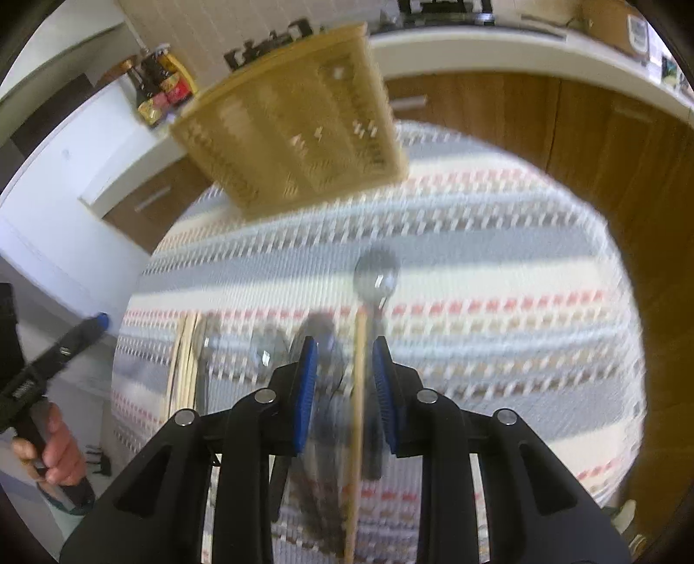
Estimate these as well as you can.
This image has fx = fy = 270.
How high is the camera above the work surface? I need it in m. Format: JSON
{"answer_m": 0.169}
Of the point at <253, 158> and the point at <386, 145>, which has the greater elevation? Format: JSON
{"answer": "point at <253, 158>"}
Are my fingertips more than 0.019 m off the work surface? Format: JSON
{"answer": true}
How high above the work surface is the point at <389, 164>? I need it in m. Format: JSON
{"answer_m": 0.022}
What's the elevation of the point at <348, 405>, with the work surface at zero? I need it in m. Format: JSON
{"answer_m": 0.000}
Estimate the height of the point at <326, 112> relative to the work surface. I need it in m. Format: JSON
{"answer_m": 0.088}
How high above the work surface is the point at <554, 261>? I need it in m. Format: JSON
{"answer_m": 0.000}
